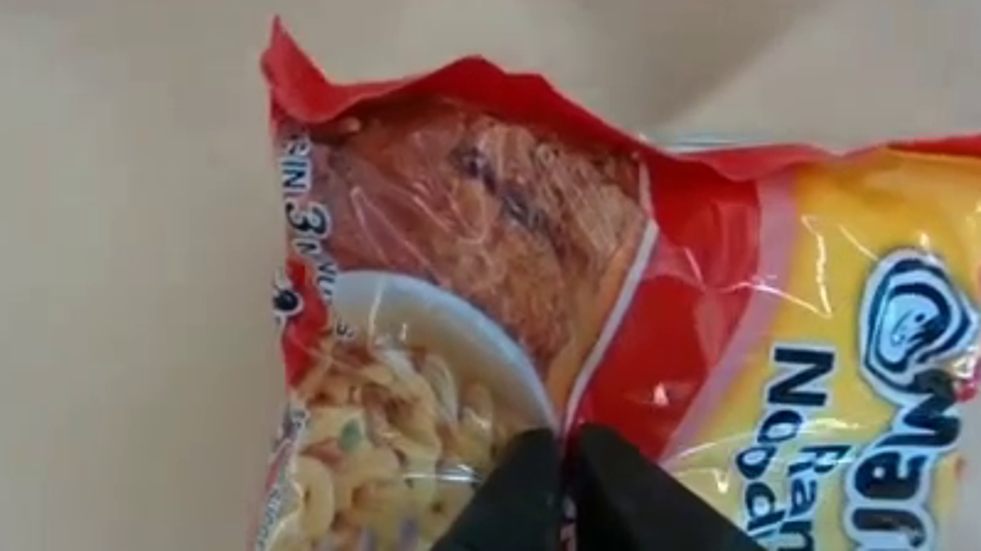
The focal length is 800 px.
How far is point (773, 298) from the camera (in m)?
0.105
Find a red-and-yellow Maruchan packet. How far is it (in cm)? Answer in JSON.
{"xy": [731, 298], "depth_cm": 10.4}
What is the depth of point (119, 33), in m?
0.129
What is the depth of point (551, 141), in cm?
10.6
